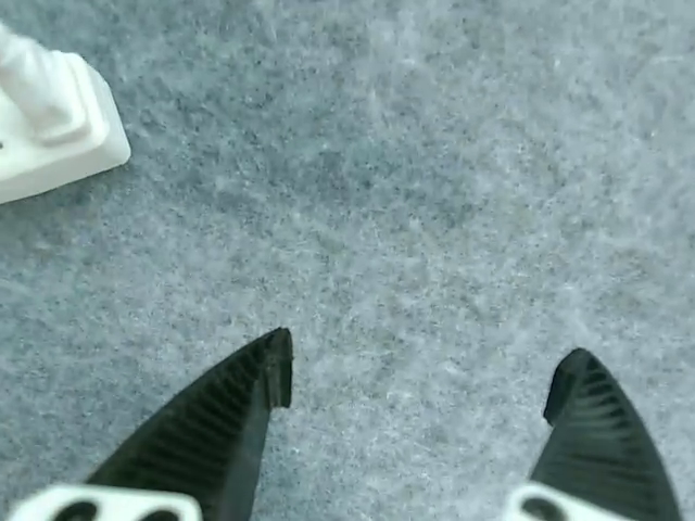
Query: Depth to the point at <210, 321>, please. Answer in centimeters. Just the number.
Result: 17.8
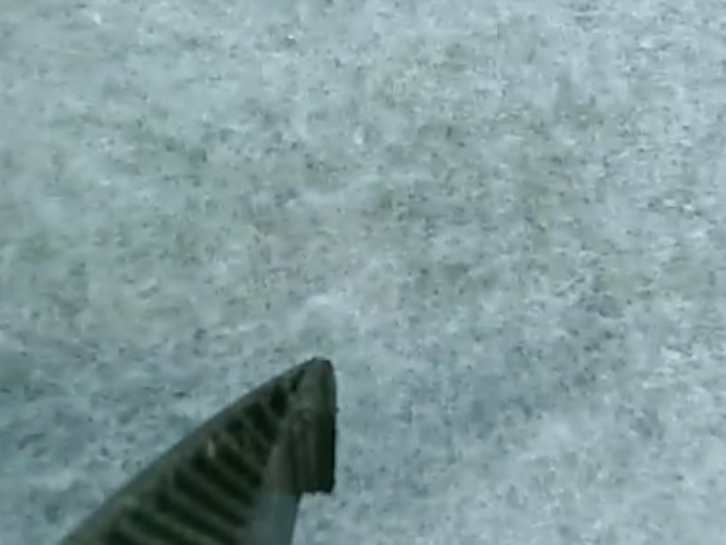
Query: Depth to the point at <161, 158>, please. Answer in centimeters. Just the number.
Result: 16.8
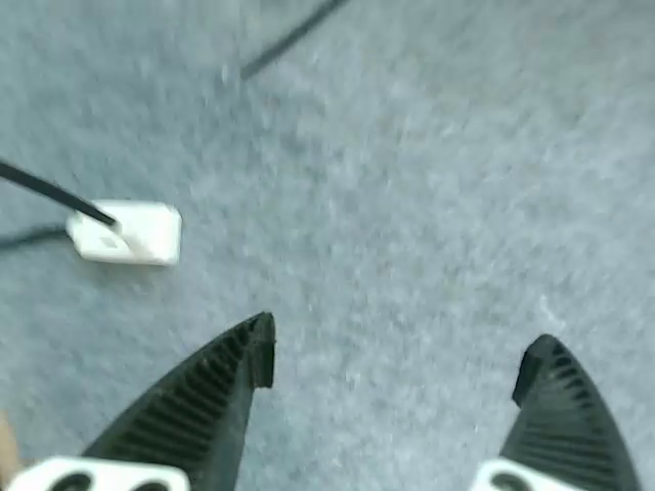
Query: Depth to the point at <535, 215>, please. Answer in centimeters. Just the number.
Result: 25.9
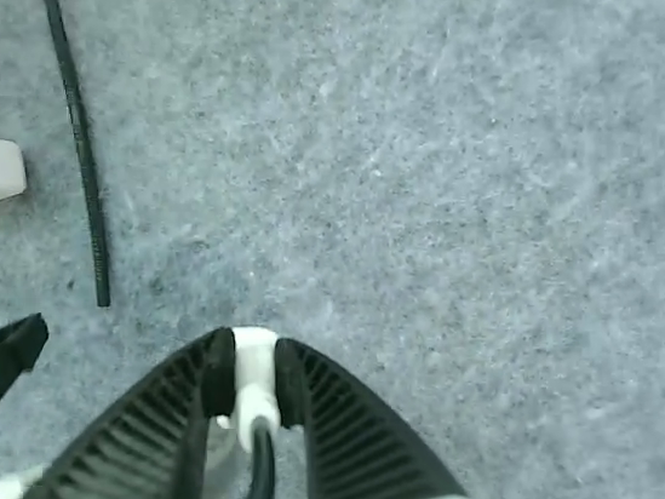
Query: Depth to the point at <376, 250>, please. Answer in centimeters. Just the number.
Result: 20.7
